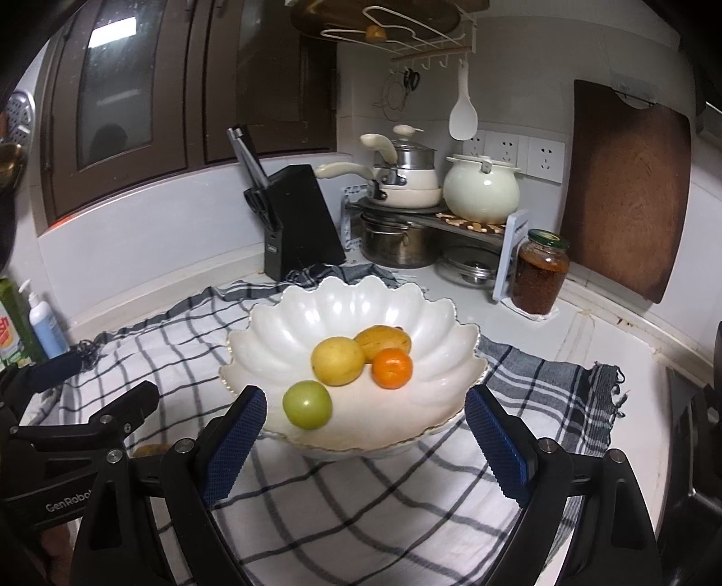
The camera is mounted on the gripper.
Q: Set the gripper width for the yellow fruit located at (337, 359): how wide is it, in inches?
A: Somewhere near 2.2 inches.
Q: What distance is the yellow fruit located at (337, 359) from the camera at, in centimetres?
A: Estimated at 28.9 centimetres.
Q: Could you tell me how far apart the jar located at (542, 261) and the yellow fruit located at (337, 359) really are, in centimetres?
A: 37.8 centimetres
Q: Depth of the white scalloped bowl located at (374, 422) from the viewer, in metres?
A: That's 0.272 metres.
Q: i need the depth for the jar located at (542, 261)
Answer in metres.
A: 0.404 metres or so.
